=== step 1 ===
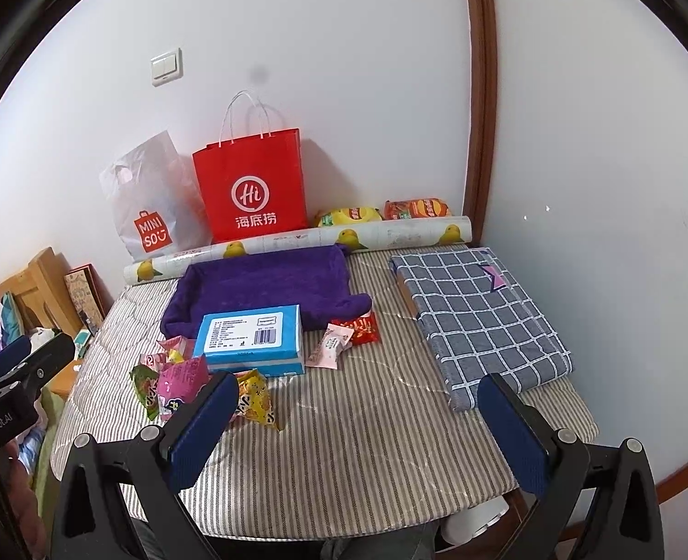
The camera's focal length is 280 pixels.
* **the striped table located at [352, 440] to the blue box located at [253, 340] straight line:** 18 cm.
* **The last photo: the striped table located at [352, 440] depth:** 30 cm.
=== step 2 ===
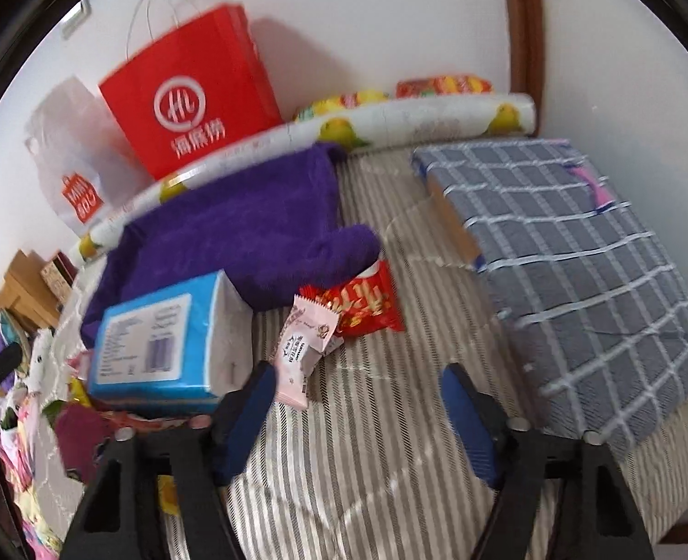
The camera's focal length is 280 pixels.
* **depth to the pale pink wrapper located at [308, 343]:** 18 cm.
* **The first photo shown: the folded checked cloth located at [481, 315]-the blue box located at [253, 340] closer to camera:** The blue box.
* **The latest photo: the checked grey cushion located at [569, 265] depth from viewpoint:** 16 cm.
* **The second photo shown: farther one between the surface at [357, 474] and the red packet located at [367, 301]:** The red packet located at [367, 301].
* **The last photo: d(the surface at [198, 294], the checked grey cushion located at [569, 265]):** 27 cm.
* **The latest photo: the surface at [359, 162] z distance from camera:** 36 cm.
